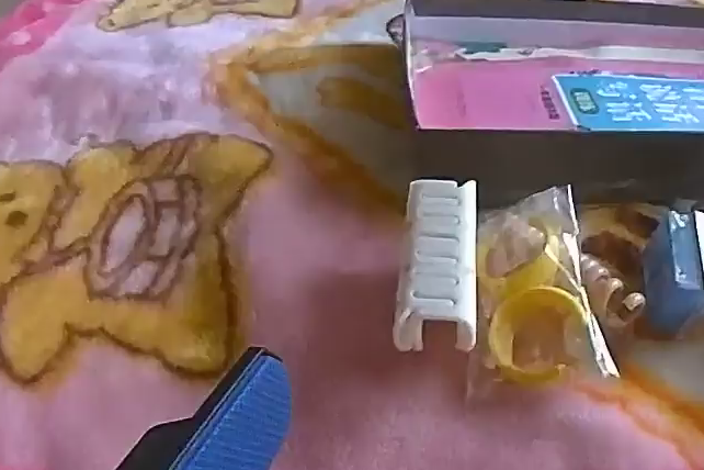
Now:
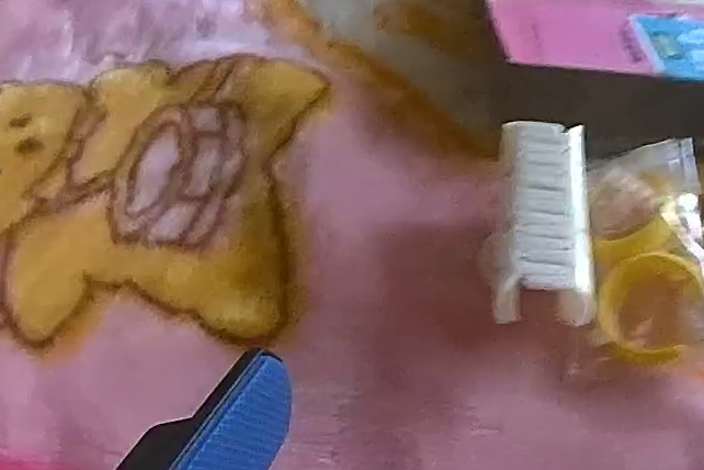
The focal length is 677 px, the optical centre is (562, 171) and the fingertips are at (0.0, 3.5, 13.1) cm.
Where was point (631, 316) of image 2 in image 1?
[522, 343]
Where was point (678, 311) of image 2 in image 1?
[563, 336]
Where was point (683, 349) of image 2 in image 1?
[564, 369]
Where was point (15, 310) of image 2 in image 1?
[9, 353]
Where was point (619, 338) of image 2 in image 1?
[509, 362]
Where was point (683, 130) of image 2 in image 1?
[572, 178]
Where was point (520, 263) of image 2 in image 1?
[414, 299]
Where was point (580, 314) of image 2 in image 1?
[468, 342]
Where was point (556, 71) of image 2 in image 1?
[470, 134]
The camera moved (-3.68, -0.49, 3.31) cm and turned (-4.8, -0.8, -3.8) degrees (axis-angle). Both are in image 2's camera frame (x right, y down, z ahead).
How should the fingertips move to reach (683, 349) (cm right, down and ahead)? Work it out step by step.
In image 1: (564, 369)
Lens distortion: small
With the camera's turn undone = (564, 369) rotated by (4.8, 0.8, 3.8) degrees = (562, 309)
Shift in x = 562 - 683 = -121 px
Pixels from centre = 562 - 562 = 0 px
Depth = (focal length * move right - pixels from centre * move ahead) / shift = (677 * (-3.68) - 0 * 3.31) / (-121) = (-2491.36 - 0) / (-121) = -2491.36 / (-121) = 20.6 cm
Right of the camera: about 3.8 cm
Down from the camera: about 5.6 cm
From the fingertips = (right, down, depth) - fingertips = (3.8, 5.6, 20.6) - (0.0, 3.5, 13.1) = (3.8, 2.1, 7.5) cm
Would closing now pinch that exact spot? no
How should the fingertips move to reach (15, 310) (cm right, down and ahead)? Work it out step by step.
In image 1: (9, 353)
Lens distortion: too large to triangulate
Depth: about 16.5 cm
Right of the camera: about -18.0 cm
Down from the camera: about 4.6 cm
From the fingertips = (right, down, depth) - fingertips = (-18.0, 4.6, 16.5) - (0.0, 3.5, 13.1) = (-18.0, 1.1, 3.4) cm
Would closing now pinch that exact spot? no
